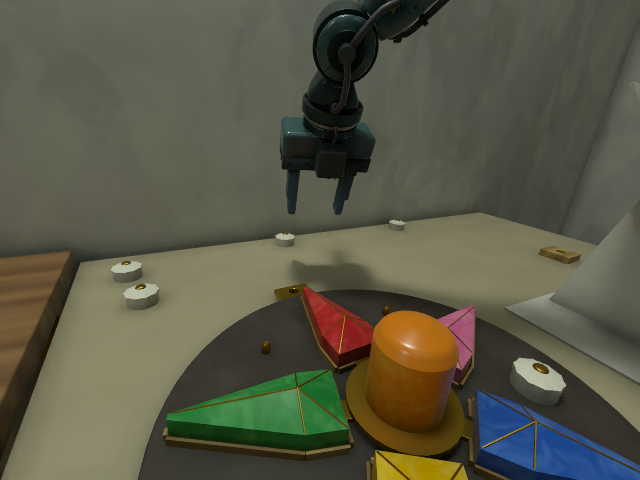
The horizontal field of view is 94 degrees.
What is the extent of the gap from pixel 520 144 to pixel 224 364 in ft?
3.431

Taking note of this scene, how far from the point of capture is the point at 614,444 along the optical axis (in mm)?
210

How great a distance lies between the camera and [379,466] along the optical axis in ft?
0.550

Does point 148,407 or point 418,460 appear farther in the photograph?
point 148,407

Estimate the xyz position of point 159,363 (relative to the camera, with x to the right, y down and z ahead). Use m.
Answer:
(-0.145, 0.111, 0.269)

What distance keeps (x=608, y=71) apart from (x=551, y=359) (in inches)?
50.67

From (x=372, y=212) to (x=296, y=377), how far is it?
1.771 ft

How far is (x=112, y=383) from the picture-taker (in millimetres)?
246

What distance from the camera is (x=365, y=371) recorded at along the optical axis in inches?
9.70

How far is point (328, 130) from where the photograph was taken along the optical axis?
1.086 feet

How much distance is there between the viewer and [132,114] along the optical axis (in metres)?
0.422

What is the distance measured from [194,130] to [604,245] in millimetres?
578

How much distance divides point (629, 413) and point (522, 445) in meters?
0.158

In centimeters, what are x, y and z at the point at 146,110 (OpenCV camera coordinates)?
(-24.9, -18.6, 42.9)

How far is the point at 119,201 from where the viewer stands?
0.450 metres

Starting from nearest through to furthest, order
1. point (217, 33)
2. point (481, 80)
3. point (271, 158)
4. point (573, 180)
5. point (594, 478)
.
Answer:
point (594, 478)
point (217, 33)
point (271, 158)
point (481, 80)
point (573, 180)

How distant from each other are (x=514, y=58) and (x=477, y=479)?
95.1 cm

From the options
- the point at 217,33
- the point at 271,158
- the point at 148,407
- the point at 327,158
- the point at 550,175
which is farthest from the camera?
the point at 550,175

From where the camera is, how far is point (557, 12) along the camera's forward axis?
0.800 m

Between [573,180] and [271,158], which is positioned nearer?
[271,158]

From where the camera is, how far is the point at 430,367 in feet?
0.592

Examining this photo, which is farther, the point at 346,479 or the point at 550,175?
the point at 550,175

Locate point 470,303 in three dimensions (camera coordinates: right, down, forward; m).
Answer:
(0.203, 0.086, 0.403)
